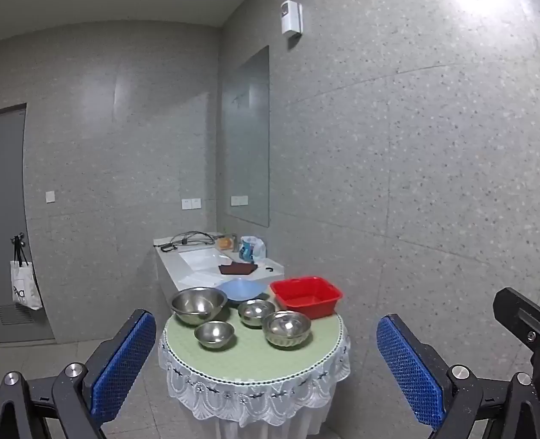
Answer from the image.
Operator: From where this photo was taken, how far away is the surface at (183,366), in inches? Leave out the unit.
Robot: 23.3
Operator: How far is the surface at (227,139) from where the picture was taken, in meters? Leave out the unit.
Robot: 2.065
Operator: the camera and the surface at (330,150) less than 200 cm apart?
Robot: yes
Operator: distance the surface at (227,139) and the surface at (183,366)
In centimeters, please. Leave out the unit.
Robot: 181.1
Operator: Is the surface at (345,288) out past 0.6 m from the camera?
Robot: yes
